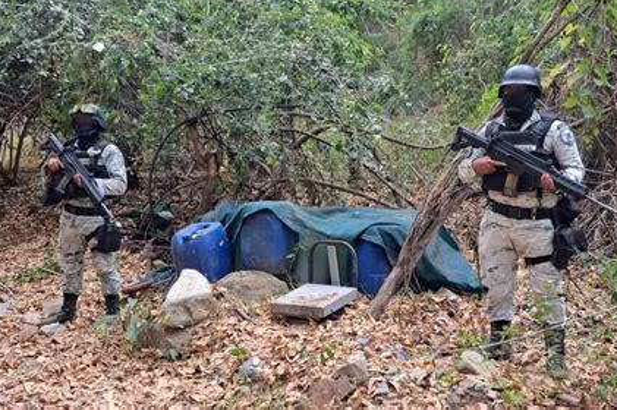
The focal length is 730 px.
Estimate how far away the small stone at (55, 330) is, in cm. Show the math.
Endpoints: (40, 332), (67, 326)
True size ≈ 21.1 cm
Apparent size = √((67 − 40)² + (332 − 326)²) = 28 px
Distance from the camera = focal length × true size ÷ apparent size = 730 × 21.1 ÷ 28 = 550.1 cm
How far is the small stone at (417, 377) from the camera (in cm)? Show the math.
Endpoints: (425, 369), (415, 383)
True size ≈ 9.3 cm
Apparent size = √((425 − 415)² + (383 − 369)²) = 17 px
Distance from the camera = focal length × true size ÷ apparent size = 730 × 9.3 ÷ 17 = 399.4 cm
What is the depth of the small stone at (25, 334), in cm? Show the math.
Endpoints: (16, 340), (37, 326)
True size ≈ 19.3 cm
Apparent size = √((37 − 16)² + (340 − 326)²) = 25 px
Distance from the camera = focal length × true size ÷ apparent size = 730 × 19.3 ÷ 25 = 563.6 cm
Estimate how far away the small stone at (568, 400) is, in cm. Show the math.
Endpoints: (555, 398), (581, 402)
True size ≈ 13.2 cm
Apparent size = √((581 − 555)² + (402 − 398)²) = 26 px
Distance from the camera = focal length × true size ÷ apparent size = 730 × 13.2 ÷ 26 = 370.6 cm
